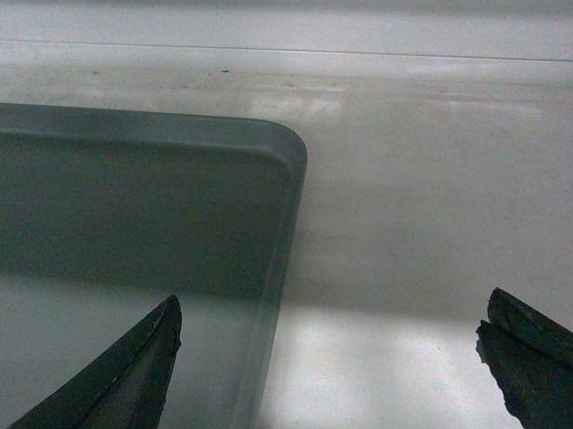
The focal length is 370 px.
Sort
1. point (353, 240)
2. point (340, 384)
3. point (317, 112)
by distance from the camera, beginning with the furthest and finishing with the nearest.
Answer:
point (317, 112), point (353, 240), point (340, 384)

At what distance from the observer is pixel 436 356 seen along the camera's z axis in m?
0.138

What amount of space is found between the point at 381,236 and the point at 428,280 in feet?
0.098

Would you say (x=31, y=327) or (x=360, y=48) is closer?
(x=31, y=327)

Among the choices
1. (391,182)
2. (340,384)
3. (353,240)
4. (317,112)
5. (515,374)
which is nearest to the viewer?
(515,374)

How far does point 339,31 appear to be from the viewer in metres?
0.262

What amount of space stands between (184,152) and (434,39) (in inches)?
7.38

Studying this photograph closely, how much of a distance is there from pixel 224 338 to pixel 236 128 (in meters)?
0.122

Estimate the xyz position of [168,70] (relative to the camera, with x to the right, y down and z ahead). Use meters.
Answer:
(-0.095, -0.116, 0.301)

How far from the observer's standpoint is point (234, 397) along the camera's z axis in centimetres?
15.0

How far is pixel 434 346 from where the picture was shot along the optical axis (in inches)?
5.38

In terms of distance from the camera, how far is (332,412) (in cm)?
14.9

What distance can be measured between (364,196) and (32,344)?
159 mm

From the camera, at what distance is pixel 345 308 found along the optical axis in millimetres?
149

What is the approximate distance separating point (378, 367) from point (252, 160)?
126mm

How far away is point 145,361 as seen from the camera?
0.078 meters

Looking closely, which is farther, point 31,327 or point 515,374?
point 31,327

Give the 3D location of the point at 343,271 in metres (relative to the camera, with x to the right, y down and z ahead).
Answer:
(0.025, 0.025, 0.161)

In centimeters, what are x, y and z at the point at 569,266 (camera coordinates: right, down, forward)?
(12.5, 2.3, 15.9)

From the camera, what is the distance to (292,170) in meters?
0.199

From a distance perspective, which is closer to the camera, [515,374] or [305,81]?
[515,374]

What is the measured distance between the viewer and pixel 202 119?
223 mm

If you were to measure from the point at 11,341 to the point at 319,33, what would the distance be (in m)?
0.252
